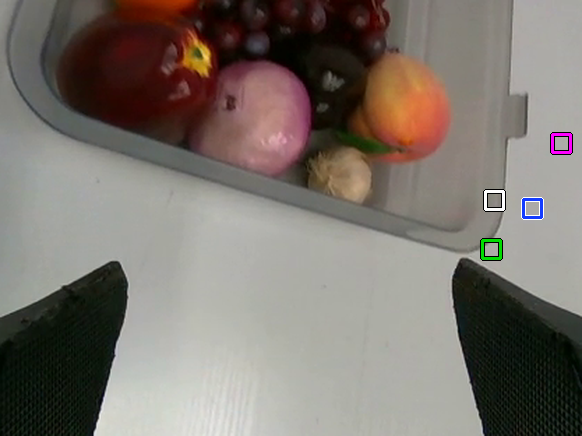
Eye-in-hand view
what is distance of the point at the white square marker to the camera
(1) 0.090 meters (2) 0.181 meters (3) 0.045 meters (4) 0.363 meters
(4) 0.363 meters
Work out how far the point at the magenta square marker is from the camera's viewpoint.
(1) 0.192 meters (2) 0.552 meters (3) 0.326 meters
(2) 0.552 meters
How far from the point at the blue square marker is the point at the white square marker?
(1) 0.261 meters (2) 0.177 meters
(2) 0.177 meters
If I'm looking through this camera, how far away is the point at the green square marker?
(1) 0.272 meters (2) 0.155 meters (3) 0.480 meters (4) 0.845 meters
(3) 0.480 meters
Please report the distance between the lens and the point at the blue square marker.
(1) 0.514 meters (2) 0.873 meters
(1) 0.514 meters
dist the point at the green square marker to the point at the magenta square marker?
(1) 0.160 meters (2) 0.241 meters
(1) 0.160 meters
